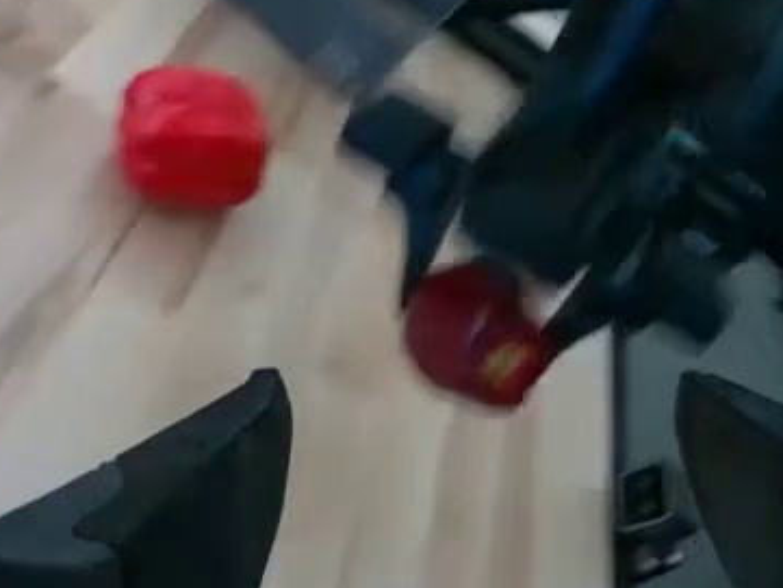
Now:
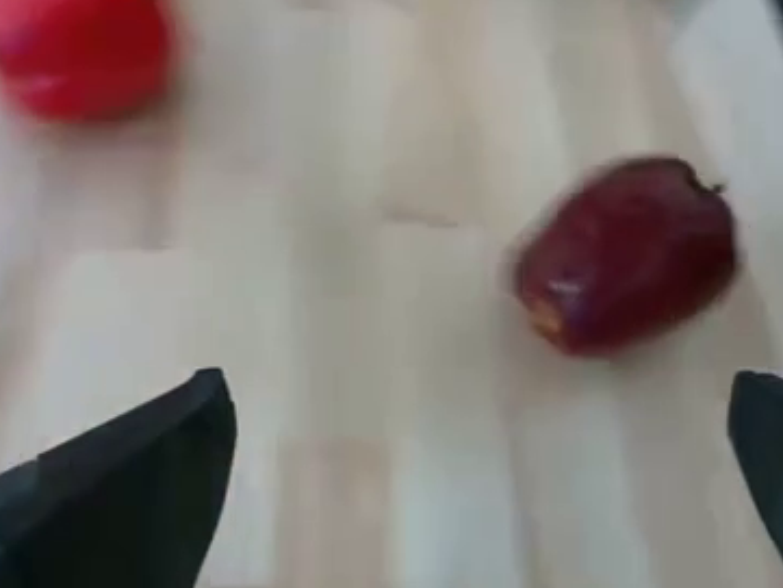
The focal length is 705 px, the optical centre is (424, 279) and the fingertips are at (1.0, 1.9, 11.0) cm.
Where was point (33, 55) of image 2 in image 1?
[156, 149]
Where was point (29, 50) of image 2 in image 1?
[155, 145]
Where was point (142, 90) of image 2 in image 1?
[212, 204]
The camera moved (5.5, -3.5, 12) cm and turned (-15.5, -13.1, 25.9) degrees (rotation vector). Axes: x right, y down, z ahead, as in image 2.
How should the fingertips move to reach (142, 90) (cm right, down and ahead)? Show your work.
In image 1: (212, 204)
Lens distortion: small
Without the rotation = (212, 204) rotated by (15.5, 13.1, -25.9) degrees = (315, 83)
Disparity in x = 315 − 142 = 173 px
Pixels from centre = 315 − 424 = -109 px
Depth = (focal length × move right − pixels from centre × move ahead) ÷ disparity = (705 × 5.5 − (-109) × 12) ÷ 173 = (3877.5 − (-1308)) ÷ 173 = 5185.5 ÷ 173 = 30.0 cm
Right of the camera = (x − centre x) × depth ÷ focal length = (142 − 424) × 30.0 ÷ 705 = -12.0 cm
Down from the camera = (y − centre y) × depth ÷ focal length = (90 − 279) × 30.0 ÷ 705 = -8.0 cm
From the fingertips = (right, down, depth) − fingertips = (-12.0, -8.0, 30.0) − (1.0, 1.9, 11.0) = (-13.0, -9.9, 19.0) cm
Is that point where the fingertips would close? no
